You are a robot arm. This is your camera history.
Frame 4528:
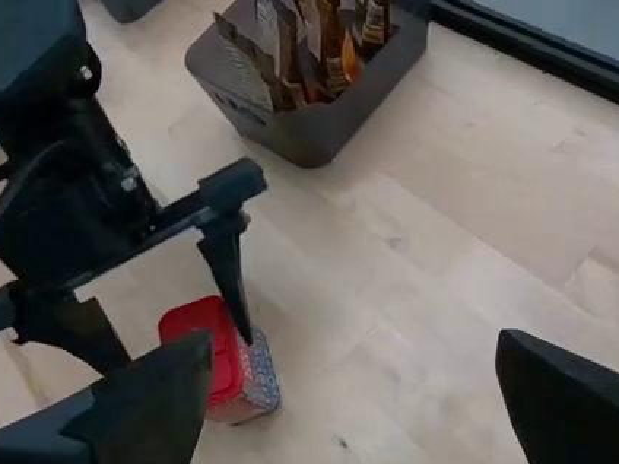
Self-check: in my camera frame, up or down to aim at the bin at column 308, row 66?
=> up
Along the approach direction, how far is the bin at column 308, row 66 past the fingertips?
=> 321 millimetres
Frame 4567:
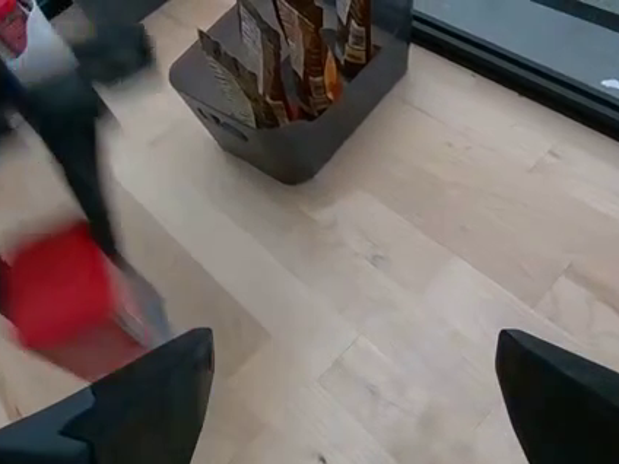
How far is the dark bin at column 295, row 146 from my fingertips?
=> 282 millimetres
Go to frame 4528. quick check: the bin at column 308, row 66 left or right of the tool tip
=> left
